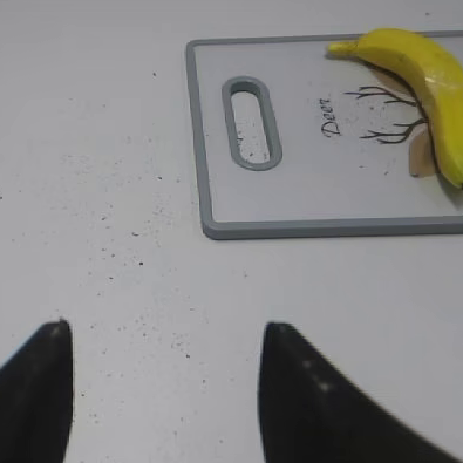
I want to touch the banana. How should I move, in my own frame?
Right by 21.5 centimeters, up by 0.4 centimeters and forward by 34.3 centimeters
